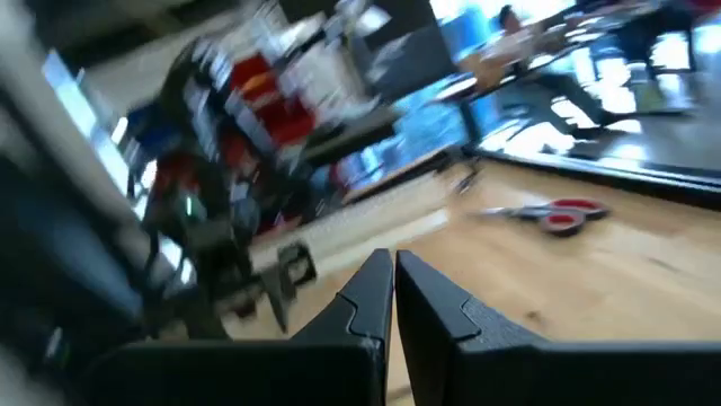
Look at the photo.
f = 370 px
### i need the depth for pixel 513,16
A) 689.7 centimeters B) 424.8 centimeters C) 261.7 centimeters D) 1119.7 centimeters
C) 261.7 centimeters

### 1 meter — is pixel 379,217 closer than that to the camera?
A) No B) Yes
B) Yes

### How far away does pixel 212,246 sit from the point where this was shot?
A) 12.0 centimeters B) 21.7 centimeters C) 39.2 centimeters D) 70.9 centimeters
C) 39.2 centimeters

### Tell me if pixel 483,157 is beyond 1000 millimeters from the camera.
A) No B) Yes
A) No

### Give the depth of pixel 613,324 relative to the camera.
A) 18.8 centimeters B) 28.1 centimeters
B) 28.1 centimeters

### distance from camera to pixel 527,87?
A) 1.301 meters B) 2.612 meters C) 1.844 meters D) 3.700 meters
B) 2.612 meters

